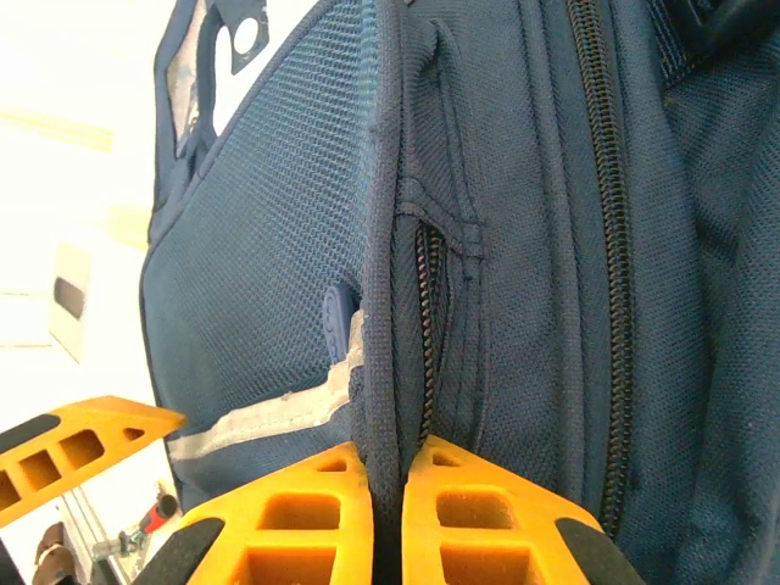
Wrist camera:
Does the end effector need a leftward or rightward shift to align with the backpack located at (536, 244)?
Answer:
right
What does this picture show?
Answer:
A close-up of a dark blue fabric bag with zippers and a mesh panel, with yellow-orange gripper fingers closed on its piped edge.
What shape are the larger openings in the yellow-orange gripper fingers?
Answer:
They are roughly rectangular with rounded corners.
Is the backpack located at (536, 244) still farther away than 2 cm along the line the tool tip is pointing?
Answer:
yes
